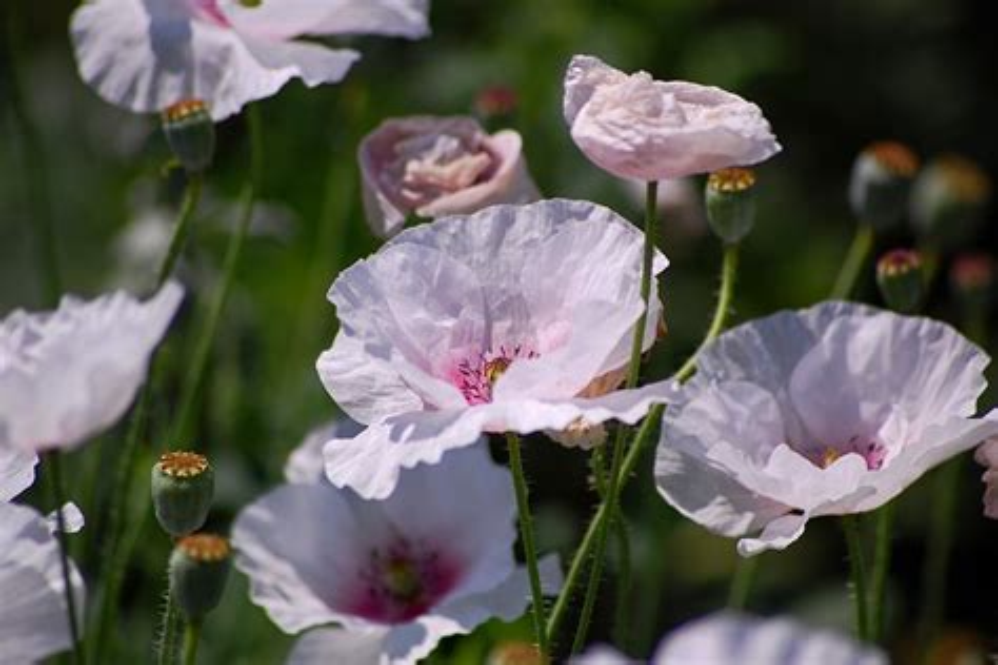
[INFO] width of the curved stem at 641,447 in scene: 0.003 m.
[INFO] the flower stalk at 527,539 distance from viewpoint: 0.838 m.
[INFO] the flower center at 403,581 major axis length: 0.034 m.
[INFO] depth reading for the curved stem at 641,447: 0.899 m.
[INFO] the crinkled petal at 464,428 z distance from camera: 0.815 m.
